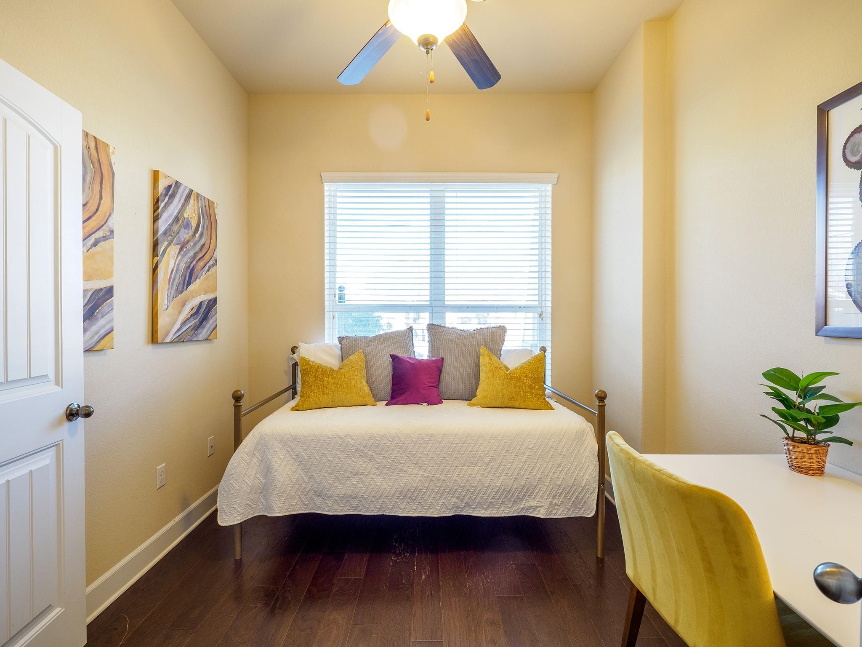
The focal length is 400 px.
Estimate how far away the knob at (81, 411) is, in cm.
147.4
